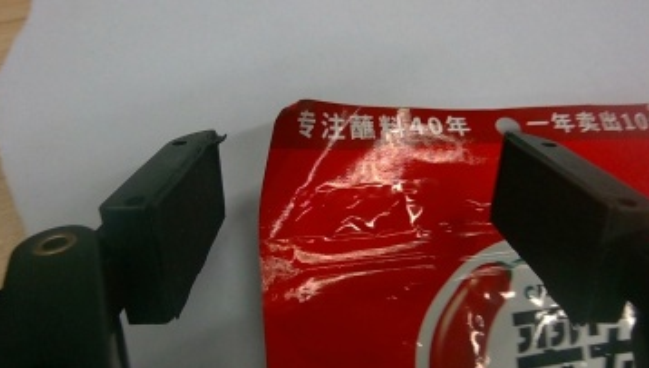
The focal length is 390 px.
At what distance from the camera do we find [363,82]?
5.14 inches

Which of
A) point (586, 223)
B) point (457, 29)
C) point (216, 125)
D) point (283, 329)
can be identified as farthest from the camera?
point (457, 29)

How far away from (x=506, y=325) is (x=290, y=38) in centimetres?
10.9

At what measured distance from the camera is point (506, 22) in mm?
150

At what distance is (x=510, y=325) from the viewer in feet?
0.33

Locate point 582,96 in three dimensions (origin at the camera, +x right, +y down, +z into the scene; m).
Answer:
(0.095, -0.032, 0.140)

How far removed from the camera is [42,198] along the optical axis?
0.10m

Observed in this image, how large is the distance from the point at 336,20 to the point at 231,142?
0.06 metres

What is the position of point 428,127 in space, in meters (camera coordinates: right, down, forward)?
(0.031, -0.017, 0.117)

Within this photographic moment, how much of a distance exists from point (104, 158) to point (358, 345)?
0.275 feet

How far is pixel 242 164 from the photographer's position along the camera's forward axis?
114mm

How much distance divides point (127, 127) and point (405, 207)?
8.2 cm

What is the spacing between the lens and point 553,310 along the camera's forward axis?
105mm

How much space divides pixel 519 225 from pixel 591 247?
0.02m

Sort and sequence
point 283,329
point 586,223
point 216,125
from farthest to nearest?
point 216,125 > point 283,329 > point 586,223

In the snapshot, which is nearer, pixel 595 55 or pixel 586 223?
pixel 586 223

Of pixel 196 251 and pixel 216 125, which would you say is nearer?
pixel 196 251

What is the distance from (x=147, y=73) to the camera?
122mm

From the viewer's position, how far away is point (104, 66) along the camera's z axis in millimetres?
121

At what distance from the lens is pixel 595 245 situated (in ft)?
0.23

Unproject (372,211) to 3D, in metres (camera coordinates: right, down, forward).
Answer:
(0.013, 0.007, 0.106)

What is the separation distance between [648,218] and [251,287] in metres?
0.09

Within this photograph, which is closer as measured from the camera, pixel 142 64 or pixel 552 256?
pixel 552 256
